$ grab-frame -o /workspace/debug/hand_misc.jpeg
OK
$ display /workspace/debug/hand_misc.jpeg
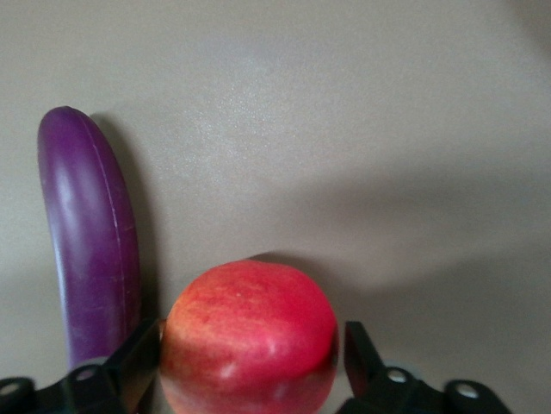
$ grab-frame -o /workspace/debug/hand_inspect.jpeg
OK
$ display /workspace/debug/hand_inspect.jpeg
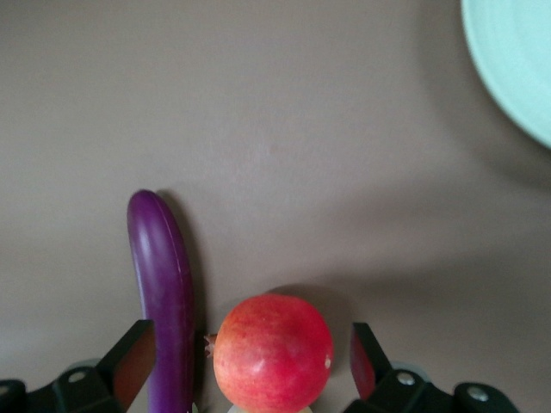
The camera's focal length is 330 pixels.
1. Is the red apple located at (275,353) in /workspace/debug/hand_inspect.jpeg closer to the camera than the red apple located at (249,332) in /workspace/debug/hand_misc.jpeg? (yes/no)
no
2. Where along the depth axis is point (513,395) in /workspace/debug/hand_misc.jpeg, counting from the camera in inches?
roughly 6.8 inches
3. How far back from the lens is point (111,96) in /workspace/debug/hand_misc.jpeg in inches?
roughly 7.6 inches
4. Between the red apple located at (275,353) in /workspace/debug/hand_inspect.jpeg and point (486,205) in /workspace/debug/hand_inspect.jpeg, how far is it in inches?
roughly 6.6 inches
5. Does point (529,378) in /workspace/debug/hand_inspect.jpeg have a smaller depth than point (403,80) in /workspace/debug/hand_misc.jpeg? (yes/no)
no
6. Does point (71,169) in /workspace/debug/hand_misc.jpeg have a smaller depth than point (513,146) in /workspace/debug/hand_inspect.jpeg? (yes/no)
yes
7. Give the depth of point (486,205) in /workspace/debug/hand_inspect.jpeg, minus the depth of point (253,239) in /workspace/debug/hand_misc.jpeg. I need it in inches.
1.3 inches
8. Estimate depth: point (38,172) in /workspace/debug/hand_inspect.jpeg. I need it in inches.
roughly 12.1 inches
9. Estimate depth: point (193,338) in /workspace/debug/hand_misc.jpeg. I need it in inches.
roughly 5.1 inches
